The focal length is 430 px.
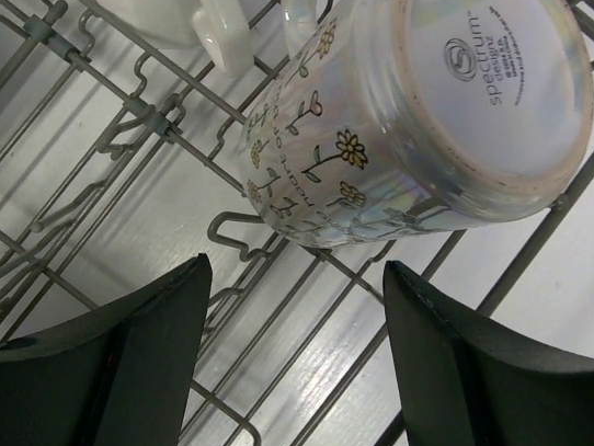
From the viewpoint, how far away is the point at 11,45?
0.275 metres

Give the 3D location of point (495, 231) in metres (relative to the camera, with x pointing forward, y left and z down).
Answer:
(0.295, -0.139, 0.006)

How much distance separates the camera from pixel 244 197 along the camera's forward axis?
288mm

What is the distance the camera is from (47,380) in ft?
0.207

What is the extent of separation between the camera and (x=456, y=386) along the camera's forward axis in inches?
2.93

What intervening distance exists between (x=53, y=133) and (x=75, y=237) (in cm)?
7.0

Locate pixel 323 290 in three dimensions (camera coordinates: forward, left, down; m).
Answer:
(0.291, -0.018, 0.046)

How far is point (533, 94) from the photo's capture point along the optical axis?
0.122m

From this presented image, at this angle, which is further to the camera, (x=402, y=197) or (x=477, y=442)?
(x=402, y=197)

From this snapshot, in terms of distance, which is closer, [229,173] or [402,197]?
[402,197]

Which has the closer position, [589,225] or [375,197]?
[375,197]

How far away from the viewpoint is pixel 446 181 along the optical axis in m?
0.106

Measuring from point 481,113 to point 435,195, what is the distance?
1.06 inches

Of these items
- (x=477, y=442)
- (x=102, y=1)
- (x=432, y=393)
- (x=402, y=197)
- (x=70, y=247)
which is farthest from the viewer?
(x=70, y=247)

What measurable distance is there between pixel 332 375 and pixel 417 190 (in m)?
0.215

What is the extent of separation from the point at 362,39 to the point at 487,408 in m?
0.084

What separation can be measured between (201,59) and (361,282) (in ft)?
0.585

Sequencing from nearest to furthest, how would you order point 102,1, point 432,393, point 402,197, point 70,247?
point 432,393, point 402,197, point 102,1, point 70,247

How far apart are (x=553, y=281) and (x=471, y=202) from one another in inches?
9.47

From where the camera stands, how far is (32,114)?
28.0cm

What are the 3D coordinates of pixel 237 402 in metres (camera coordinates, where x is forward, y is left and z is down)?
(0.291, 0.040, 0.121)

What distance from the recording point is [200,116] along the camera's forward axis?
28.6 cm

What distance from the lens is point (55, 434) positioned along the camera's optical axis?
0.218 ft
